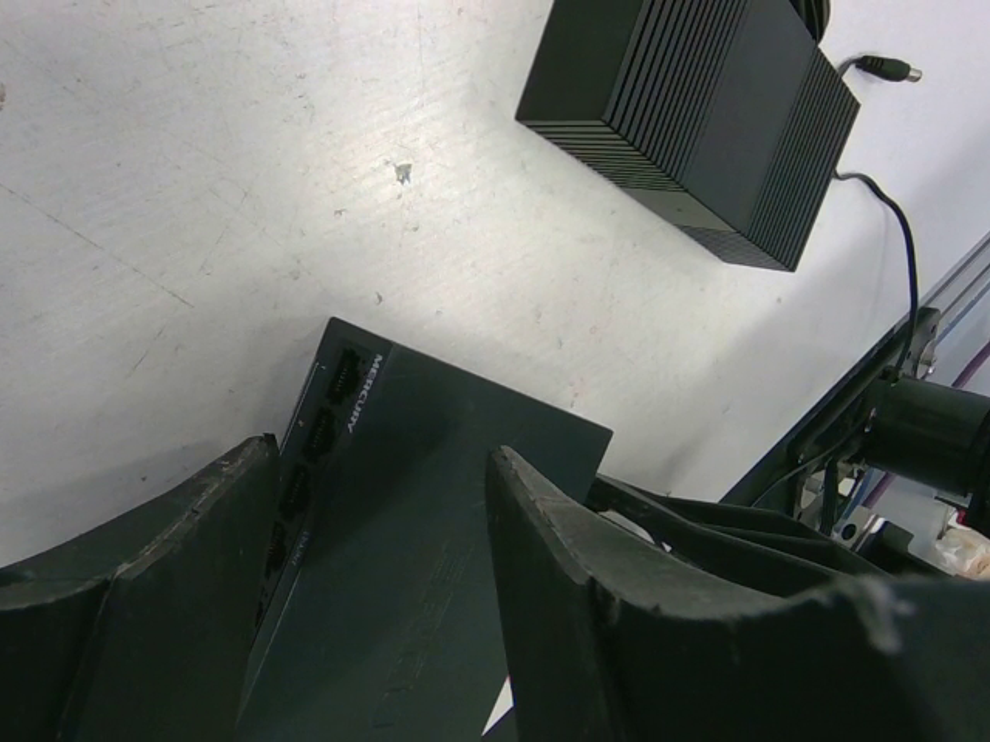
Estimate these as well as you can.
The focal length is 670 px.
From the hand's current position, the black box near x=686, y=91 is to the right.
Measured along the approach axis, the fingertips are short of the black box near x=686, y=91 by 0.09 metres.
